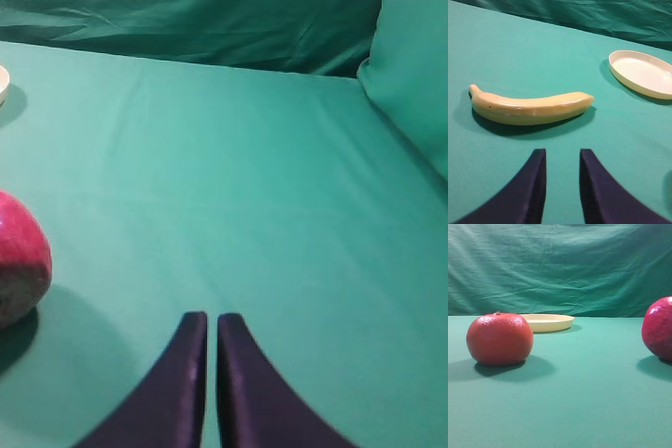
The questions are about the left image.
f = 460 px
Give an estimate of the distance between the surface at <122, 348> and the surface at <32, 363>.
[A] 10.2 cm
[B] 2.5 cm
[C] 5.0 cm
[C] 5.0 cm
Report the depth difference of the surface at <77, 239> with respect to the surface at <122, 348>.
[A] 3.3 cm
[B] 7.1 cm
[B] 7.1 cm
Tell me how far it is between the surface at <246, 329> and the surface at <77, 239>.
[A] 26.6 cm
[B] 50.2 cm
[C] 95.0 cm
[D] 179.5 cm
[A] 26.6 cm
Q: distance between the surface at <379, 397> and the surface at <25, 253>?
[A] 34.5 cm
[B] 21.0 cm
[C] 56.7 cm
[D] 12.8 cm
[B] 21.0 cm
Give me the depth of the surface at <32, 363>.
[A] 25.9 cm
[B] 39.7 cm
[C] 16.9 cm
[A] 25.9 cm
How far is the surface at <379, 397> from me, looking through this camera?
[A] 46.2 cm
[B] 26.5 cm
[C] 15.2 cm
[B] 26.5 cm
How far back from the lens is the surface at <246, 329>?
[A] 10.4 cm
[B] 6.2 cm
[A] 10.4 cm
